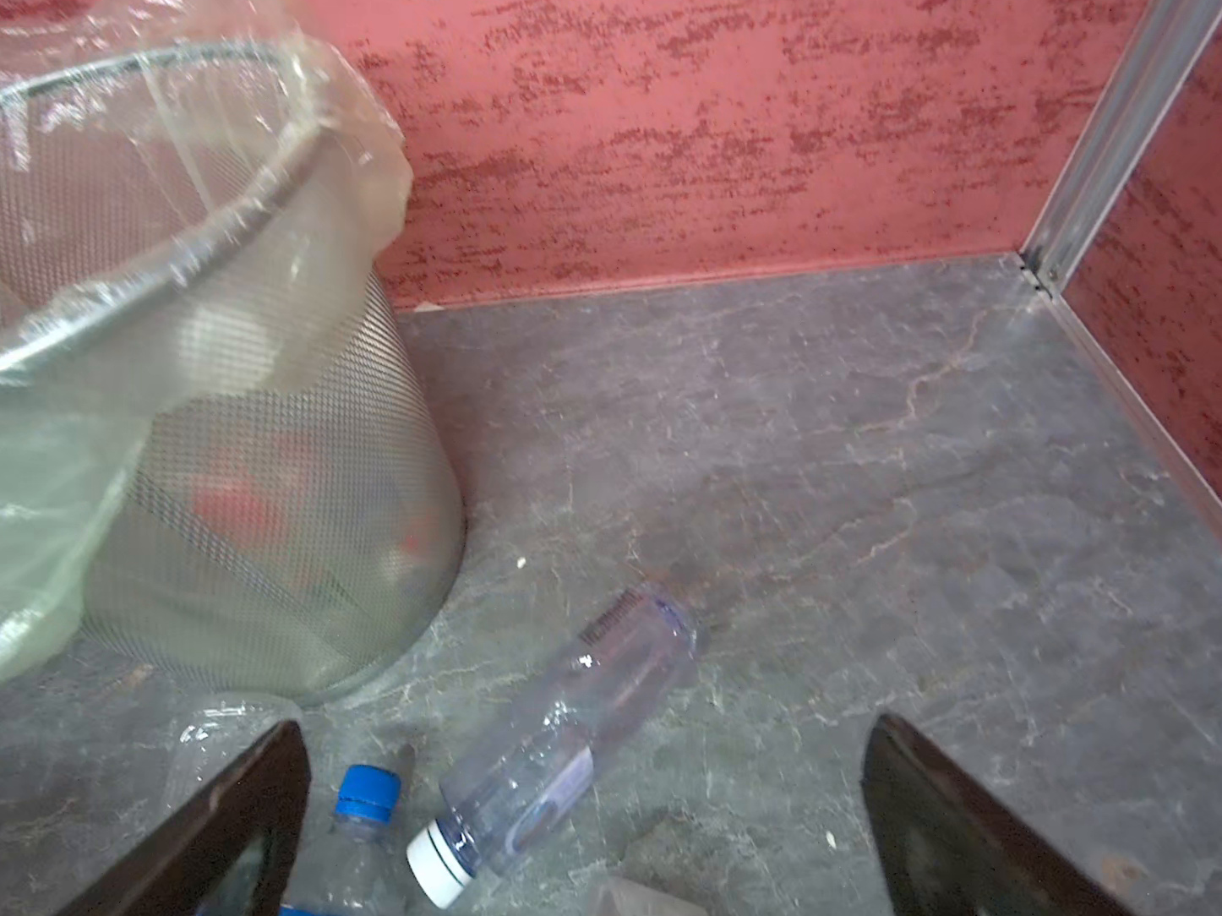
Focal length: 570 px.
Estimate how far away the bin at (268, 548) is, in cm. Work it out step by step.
Physical span ≈ 30.5 cm
Edges: (47, 26), (125, 647)
Apparent span = √((125 - 47)² + (647 - 26)²) = 626 px
Depth = focal length × physical span / apparent span = 570 × 30.5 / 626 = 27.8 cm
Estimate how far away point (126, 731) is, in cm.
37.5
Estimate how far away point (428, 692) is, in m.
0.366
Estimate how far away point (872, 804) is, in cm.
9.2
